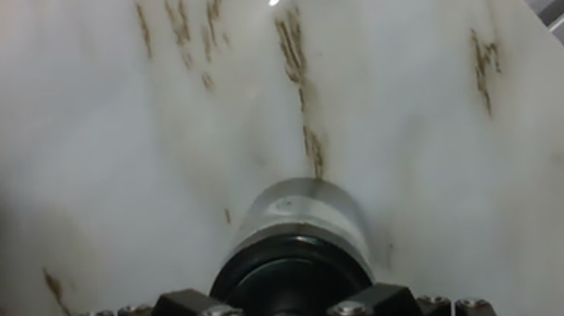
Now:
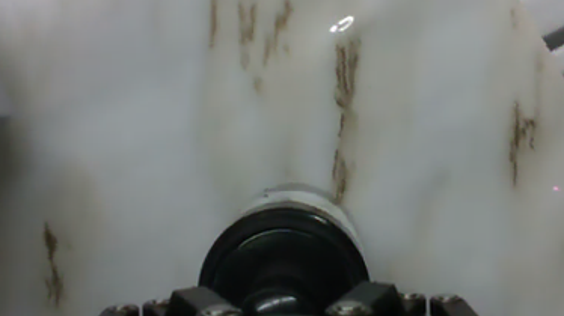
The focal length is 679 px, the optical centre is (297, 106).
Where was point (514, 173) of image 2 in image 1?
[488, 103]
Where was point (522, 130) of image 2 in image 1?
[485, 56]
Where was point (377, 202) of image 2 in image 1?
[359, 165]
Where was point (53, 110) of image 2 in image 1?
[16, 159]
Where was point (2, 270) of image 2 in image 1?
out of view
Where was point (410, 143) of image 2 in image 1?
[377, 99]
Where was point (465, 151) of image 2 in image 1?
[433, 92]
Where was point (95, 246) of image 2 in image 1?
[98, 277]
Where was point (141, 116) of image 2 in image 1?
[102, 143]
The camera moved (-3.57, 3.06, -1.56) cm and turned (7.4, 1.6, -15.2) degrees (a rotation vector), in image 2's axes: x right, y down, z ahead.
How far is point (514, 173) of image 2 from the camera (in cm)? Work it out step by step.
Same point in image 1: (488, 103)
Lens distortion: small
With the camera's turn undone = (488, 103) rotated by (-7.4, -1.6, 15.2) degrees = (453, 238)
Parallax in y = 238 - 173 = 65 px
Pixels from centre = 238 - 106 = 132 px
Depth = (focal length × move down - pixels from centre × move ahead) / parallax = (679 × 3.06 - 132 × (-1.56)) / 65 = (2077.74 - (-205.92)) / 65 = 2283.66 / 65 = 35.1 cm
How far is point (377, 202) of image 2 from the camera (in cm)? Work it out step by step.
Same point in image 1: (359, 165)
Lens distortion: small
With the camera's turn undone = (359, 165) rotated by (-7.4, -1.6, 15.2) degrees = (312, 266)
Parallax in x = 312 - 377 = -65 px
Pixels from centre = 312 - 297 = 15 px
Depth = (focal length × move right - pixels from centre × move ahead) / parallax = (679 × (-3.57) - 15 × (-1.56)) / (-65) = (-2424.03 - (-23.4)) / (-65) = -2400.63 / (-65) = 36.9 cm
